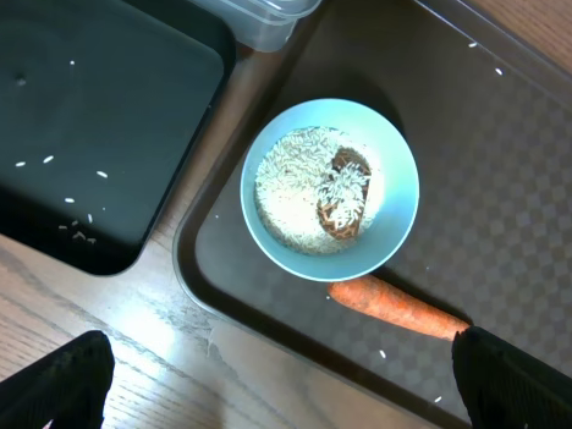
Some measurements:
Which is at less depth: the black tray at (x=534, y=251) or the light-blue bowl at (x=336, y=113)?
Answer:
the light-blue bowl
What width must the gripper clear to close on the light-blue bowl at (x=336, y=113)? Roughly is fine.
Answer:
12 centimeters
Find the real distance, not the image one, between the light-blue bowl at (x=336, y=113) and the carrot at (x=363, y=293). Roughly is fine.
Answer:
13 centimeters
